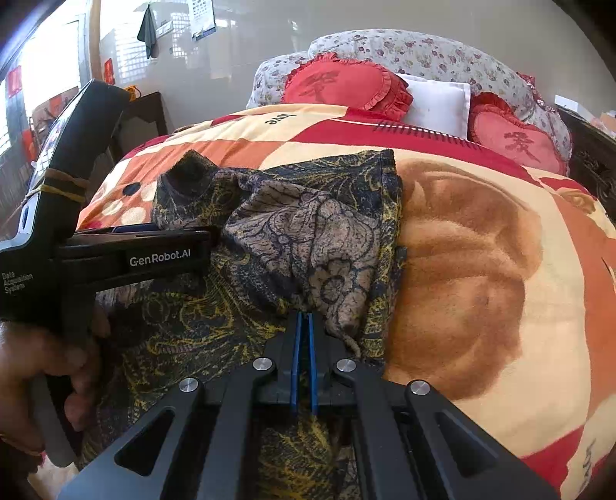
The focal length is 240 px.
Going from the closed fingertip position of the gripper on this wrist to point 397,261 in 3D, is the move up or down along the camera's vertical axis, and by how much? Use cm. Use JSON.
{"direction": "up", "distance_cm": 3.4}

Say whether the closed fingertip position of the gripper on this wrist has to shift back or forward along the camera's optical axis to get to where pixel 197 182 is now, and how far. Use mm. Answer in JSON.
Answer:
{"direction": "forward", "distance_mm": 36}

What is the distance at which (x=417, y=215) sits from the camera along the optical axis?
14.3 cm

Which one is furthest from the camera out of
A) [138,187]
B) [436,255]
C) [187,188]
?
[138,187]

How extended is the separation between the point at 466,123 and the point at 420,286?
2.351 ft

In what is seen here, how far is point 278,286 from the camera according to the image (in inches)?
4.65

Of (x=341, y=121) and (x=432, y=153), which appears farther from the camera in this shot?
(x=341, y=121)

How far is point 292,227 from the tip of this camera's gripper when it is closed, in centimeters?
5.5

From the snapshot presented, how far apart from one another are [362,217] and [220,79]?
1455 mm

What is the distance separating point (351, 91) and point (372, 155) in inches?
19.56

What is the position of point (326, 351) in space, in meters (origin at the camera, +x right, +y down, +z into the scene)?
(0.007, 0.036, 0.086)

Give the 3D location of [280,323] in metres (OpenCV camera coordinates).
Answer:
(-0.013, 0.032, 0.111)

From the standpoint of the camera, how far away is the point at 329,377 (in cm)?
7.3

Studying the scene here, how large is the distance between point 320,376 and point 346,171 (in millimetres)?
131

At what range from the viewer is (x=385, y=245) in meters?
0.124

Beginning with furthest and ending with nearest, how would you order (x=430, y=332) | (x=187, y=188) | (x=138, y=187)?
1. (x=138, y=187)
2. (x=187, y=188)
3. (x=430, y=332)

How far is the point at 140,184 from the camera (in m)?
0.245

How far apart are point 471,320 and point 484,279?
0.095 feet

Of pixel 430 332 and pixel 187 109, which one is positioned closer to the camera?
pixel 430 332

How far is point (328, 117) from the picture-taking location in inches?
12.78

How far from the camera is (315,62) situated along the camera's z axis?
60.2 cm

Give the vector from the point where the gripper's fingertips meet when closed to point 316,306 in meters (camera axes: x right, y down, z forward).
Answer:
(0.003, -0.013, -0.017)

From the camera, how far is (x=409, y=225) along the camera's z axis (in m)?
0.141

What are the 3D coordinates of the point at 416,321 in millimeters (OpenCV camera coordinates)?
(58, 34, 113)

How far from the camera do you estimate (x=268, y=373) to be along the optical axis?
71 mm

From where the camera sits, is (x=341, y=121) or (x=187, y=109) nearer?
(x=341, y=121)

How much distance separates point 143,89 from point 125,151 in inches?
27.60
